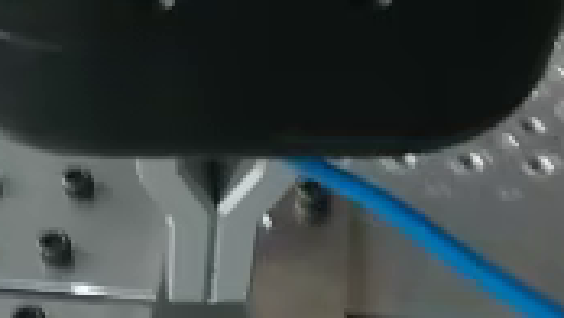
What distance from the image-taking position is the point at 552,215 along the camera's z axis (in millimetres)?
297

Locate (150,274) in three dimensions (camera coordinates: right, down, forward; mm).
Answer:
(-36, 32, 272)

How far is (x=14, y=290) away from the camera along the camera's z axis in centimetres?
26.7

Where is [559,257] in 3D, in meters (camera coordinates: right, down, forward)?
(0.075, 0.028, 0.283)

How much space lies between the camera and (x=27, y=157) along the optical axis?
1.029 feet

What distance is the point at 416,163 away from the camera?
315 millimetres

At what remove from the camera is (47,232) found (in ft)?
0.927

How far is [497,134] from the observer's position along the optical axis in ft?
1.077

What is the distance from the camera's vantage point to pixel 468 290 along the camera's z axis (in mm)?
271

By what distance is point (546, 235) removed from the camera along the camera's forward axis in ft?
0.952

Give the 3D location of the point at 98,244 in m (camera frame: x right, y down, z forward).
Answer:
(-0.053, 0.025, 0.281)

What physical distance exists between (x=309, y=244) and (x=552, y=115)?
105 mm

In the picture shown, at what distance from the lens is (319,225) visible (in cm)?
28.5
